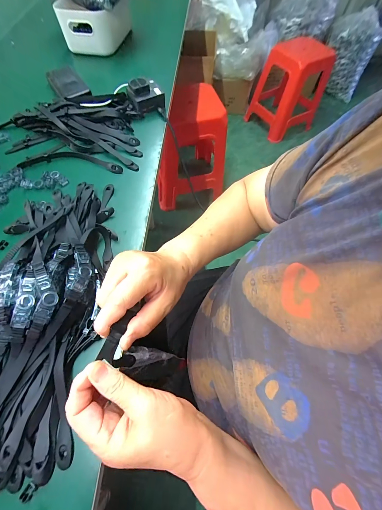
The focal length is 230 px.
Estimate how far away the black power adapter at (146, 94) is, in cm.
53.6
